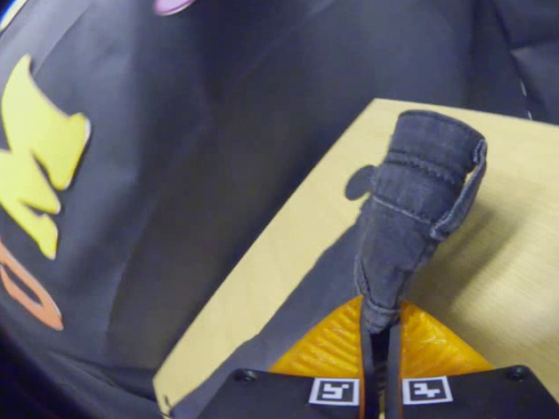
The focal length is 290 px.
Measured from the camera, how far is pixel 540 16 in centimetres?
28.8

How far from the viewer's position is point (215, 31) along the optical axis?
38.3cm

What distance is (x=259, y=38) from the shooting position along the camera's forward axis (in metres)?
0.402

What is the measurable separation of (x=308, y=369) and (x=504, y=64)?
782mm

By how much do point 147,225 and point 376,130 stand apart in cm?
44.3

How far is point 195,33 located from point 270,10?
0.135m

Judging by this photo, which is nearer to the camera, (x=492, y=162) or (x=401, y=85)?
(x=492, y=162)

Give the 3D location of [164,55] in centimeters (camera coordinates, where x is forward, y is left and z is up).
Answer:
(38.2, 21.5, 26.6)

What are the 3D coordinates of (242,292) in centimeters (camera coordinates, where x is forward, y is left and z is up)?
(48.6, 7.3, -16.3)

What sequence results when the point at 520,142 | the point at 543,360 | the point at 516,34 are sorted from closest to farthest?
the point at 543,360, the point at 520,142, the point at 516,34

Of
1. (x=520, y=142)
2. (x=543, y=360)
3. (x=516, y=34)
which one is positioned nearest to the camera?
(x=543, y=360)

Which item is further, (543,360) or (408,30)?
(408,30)

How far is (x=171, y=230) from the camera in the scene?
0.514 meters

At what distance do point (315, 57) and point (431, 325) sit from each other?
0.490m

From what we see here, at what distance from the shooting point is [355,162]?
0.397 meters

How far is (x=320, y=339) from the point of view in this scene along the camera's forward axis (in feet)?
0.333

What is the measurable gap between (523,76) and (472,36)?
0.238m

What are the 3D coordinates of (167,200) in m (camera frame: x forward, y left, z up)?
(0.487, 0.204, 0.013)

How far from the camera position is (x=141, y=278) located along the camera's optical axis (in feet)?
1.772

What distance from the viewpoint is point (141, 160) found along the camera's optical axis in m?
0.442

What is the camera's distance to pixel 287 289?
1.215 ft

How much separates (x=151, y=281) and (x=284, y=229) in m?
0.329

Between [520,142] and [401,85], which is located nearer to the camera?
[520,142]
